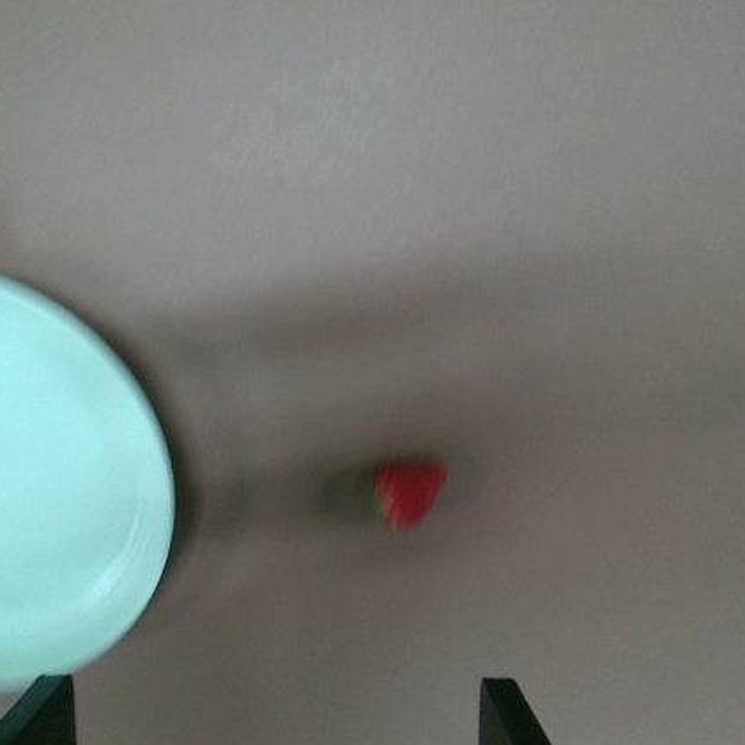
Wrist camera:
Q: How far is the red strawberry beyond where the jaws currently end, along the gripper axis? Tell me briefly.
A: About 15.2cm.
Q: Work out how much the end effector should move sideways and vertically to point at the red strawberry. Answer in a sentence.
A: The move is 4.8cm right and 2.5cm up.
